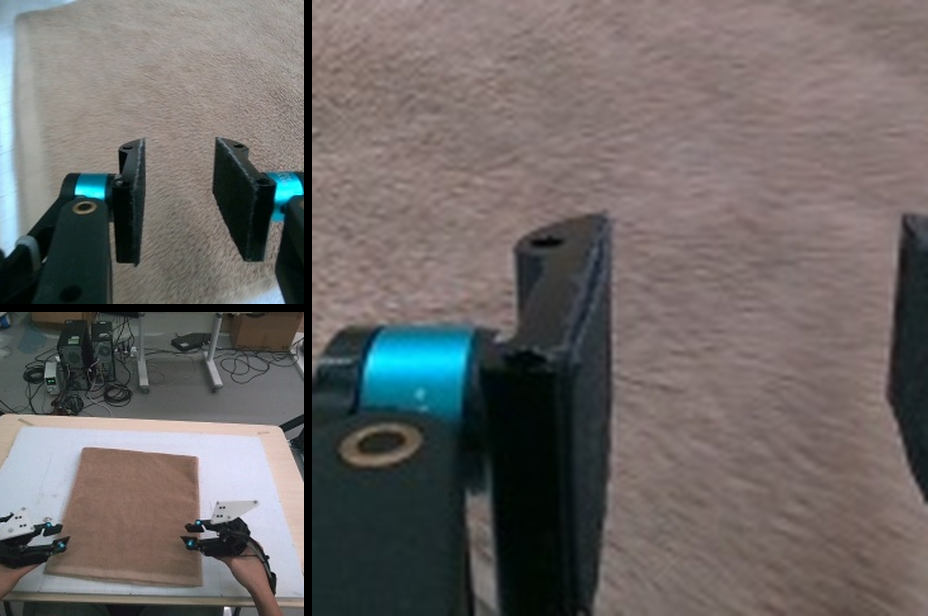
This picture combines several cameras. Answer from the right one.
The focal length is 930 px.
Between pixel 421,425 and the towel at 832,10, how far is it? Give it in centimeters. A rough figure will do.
19
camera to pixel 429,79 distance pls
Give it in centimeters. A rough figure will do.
21
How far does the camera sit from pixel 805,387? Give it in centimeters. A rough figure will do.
17
